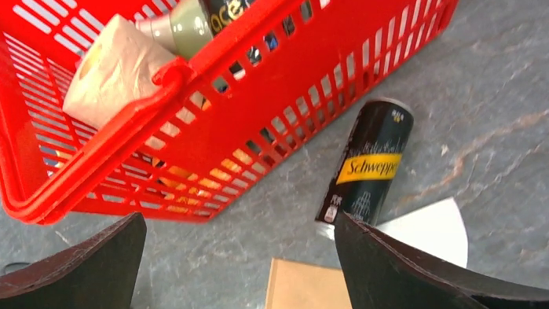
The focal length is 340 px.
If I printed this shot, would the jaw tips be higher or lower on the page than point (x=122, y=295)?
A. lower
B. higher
B. higher

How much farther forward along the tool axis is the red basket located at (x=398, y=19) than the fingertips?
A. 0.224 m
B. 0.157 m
A. 0.224 m

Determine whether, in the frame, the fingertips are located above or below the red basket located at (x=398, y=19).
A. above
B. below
B. below

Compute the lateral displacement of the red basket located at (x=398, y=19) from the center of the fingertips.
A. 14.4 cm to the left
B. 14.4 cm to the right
B. 14.4 cm to the right

